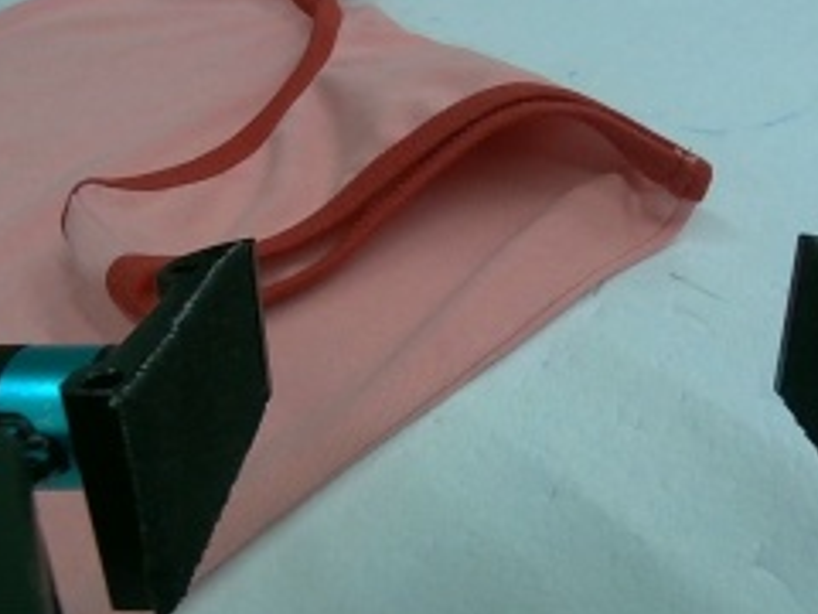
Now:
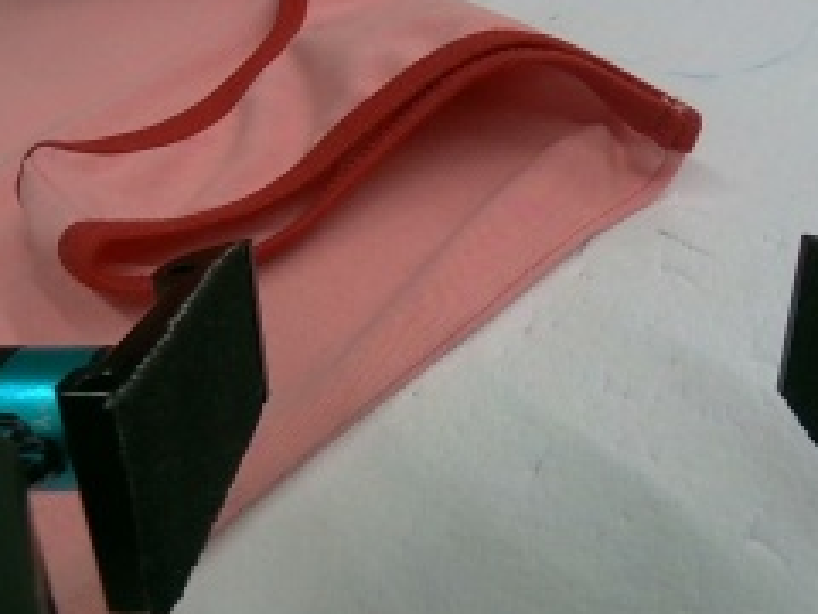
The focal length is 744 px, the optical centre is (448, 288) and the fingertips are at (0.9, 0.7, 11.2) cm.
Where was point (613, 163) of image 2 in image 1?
[627, 210]
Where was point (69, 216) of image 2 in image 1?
[113, 250]
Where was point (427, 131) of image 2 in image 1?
[452, 175]
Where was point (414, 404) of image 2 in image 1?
[436, 429]
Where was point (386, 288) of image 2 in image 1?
[411, 320]
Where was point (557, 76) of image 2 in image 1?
[576, 127]
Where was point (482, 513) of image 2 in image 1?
[500, 533]
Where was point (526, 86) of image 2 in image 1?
[547, 136]
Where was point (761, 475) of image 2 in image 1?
[768, 506]
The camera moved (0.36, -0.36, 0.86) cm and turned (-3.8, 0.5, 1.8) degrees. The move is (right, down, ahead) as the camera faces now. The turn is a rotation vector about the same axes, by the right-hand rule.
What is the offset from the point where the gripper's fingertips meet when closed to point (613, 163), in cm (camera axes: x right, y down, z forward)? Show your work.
Same point in image 1: (627, 210)
Lens distortion: small
With the camera's turn undone = (627, 210) rotated by (3.8, -0.5, -1.8) degrees = (618, 154)
Parallax in y = 154 - 163 = -9 px, too small to triangulate
Depth by eye ≈ 18.5 cm
Right of the camera = (x - centre x) * depth / focal length = (613 - 448) * 18.5 / 744 = 4.1 cm
Down from the camera = (y - centre y) * depth / focal length = (163 - 288) * 18.5 / 744 = -3.1 cm
From the fingertips = (right, down, depth) - fingertips = (4.1, -3.1, 18.5) - (0.9, 0.7, 11.2) = (3.2, -3.8, 7.3) cm
Would closing now pinch that exact spot? no
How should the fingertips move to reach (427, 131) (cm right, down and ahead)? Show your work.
Same point in image 1: (452, 175)
Lens distortion: small
With the camera's turn undone = (452, 175) rotated by (3.8, -0.5, -1.8) degrees = (441, 124)
Parallax in x = 441 - 427 = 14 px
Pixels from centre = 441 - 448 = -7 px
Depth = (focal length * move right - pixels from centre * move ahead) / parallax = (744 * 0.36 - (-7) * 0.86) / 14 = (267.84 - (-6.02)) / 14 = 273.86 / 14 = 19.6 cm
Right of the camera = (x - centre x) * depth / focal length = (427 - 448) * 19.6 / 744 = -0.6 cm
Down from the camera = (y - centre y) * depth / focal length = (131 - 288) * 19.6 / 744 = -4.1 cm
From the fingertips = (right, down, depth) - fingertips = (-0.6, -4.1, 19.6) - (0.9, 0.7, 11.2) = (-1.5, -4.8, 8.4) cm
Would closing now pinch that exact spot? no
